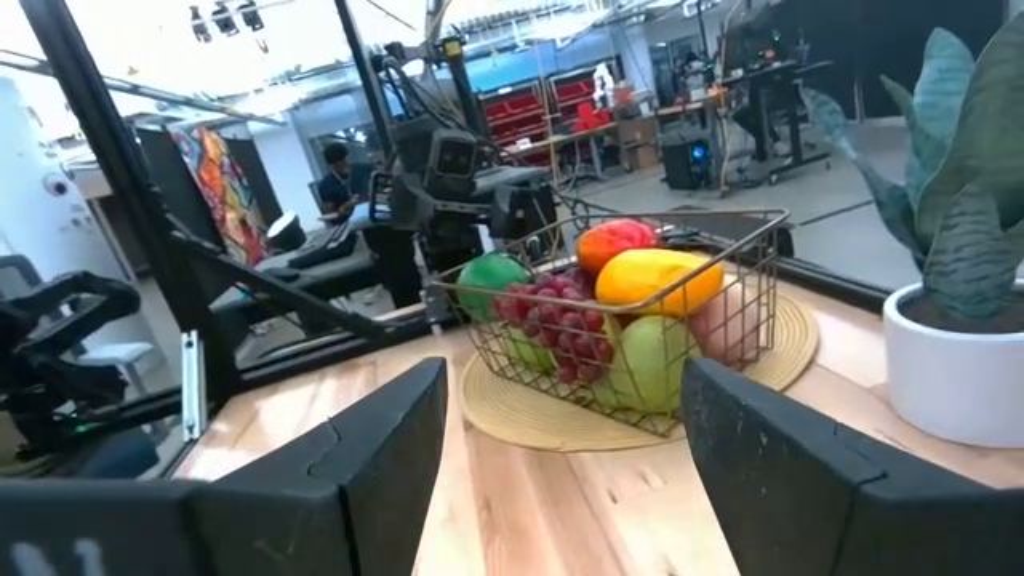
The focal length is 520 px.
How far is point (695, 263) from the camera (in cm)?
43.6
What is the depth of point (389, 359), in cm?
74.0
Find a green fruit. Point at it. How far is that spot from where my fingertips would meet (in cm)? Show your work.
Where the fingertips would meet: at (570, 382), depth ≈ 10.9 cm
Green fruit: at (642, 383), depth ≈ 42.6 cm
Forward = object depth − fingertip depth = 42.6 − 10.9 = 31.7 cm
Right of the fingertips ≈ 9.0 cm
Down from the fingertips ≈ 5.5 cm
Distance = √(forward² + right² + down²) = √(31.7² + 9.0² + 5.5²) = 33.4 cm
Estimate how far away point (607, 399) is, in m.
0.461
